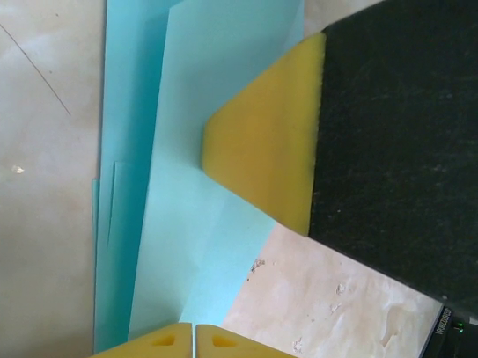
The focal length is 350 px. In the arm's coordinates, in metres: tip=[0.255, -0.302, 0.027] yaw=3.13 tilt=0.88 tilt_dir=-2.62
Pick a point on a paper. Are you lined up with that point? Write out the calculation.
Paper: at (204, 237)
Going straight down, the gripper lands at: (166, 328)
Offset right in the picture ≈ 0.016 m
Offset up in the picture ≈ 0.026 m
Picture right, in the arm's axes = (cos(yaw), sin(yaw)) = (cos(3.13), sin(3.13)) = (-1.000, 0.012)
Picture up, in the arm's axes = (-sin(yaw), cos(yaw)) = (-0.012, -1.000)
Move = offset right × picture right + offset up × picture up = 0.016 × (-1.000, 0.012) + 0.026 × (-0.012, -1.000) = (-0.016, -0.026) m
New position = tip + move = (0.255, -0.302) + (-0.016, -0.026) = (0.239, -0.328) m
Length of the move = √((-0.016)² + (-0.026)²) = 0.031 m
Lined up (within 0.02 m)? 0.031 ≥ 0.02, so no
